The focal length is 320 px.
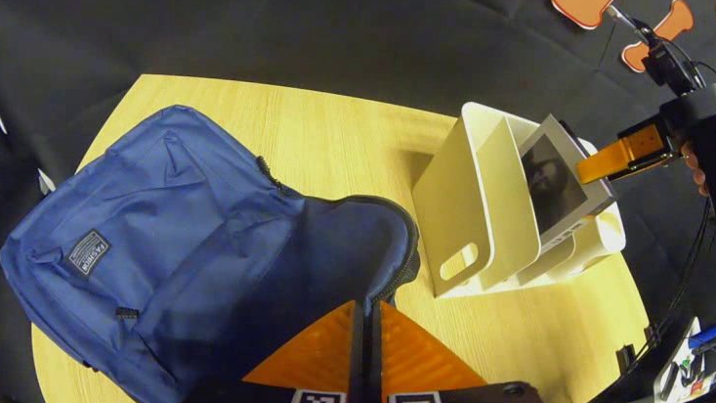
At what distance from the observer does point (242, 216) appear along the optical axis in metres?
0.32

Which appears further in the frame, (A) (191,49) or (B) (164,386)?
(A) (191,49)

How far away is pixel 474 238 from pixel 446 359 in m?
0.27

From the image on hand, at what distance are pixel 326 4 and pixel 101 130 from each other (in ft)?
1.45

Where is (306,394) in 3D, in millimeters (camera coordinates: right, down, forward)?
(-14, 61, 71)

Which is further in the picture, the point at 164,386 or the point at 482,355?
the point at 482,355

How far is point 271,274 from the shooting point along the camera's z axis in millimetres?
298

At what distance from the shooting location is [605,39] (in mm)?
407

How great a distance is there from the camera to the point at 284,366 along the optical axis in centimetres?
8.9

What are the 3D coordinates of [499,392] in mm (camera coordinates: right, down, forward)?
(38, 61, 64)

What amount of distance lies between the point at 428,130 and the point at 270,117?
0.33 m

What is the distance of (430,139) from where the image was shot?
2.022 feet

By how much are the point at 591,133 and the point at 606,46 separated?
27.9 centimetres

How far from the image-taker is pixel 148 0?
31.9 centimetres

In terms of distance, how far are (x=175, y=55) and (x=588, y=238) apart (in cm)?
80.7

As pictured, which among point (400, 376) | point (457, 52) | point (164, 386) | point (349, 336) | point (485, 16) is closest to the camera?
point (400, 376)

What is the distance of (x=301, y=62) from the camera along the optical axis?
1.677ft

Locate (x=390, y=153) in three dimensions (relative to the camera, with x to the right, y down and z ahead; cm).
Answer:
(5.9, -9.9, 55.8)

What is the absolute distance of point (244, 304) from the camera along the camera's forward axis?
10.72 inches

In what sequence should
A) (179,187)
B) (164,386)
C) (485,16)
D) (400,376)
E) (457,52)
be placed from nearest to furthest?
(400,376) → (164,386) → (179,187) → (485,16) → (457,52)

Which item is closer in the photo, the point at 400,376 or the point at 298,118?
the point at 400,376

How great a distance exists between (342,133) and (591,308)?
24.50 inches

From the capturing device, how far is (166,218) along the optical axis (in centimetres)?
27.6
